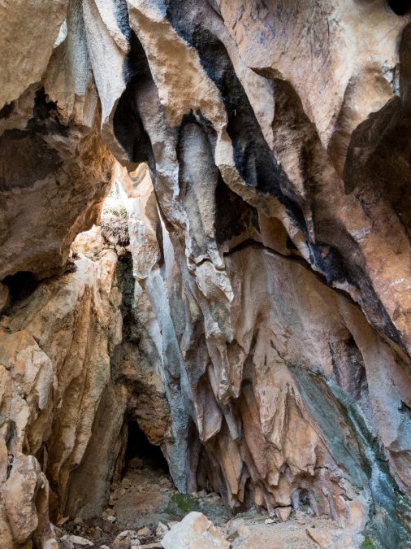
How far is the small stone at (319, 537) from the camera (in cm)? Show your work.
Opposite edges: (308, 527), (330, 545)
Real span: about 36.7 cm
Span in the image = sqrt((330 - 308)^2 + (545 - 527)^2) = 28 px
Focal length: about 460 px
Distance = focal length * real span / span in the image = 460 * 36.7 / 28 = 602.9 cm
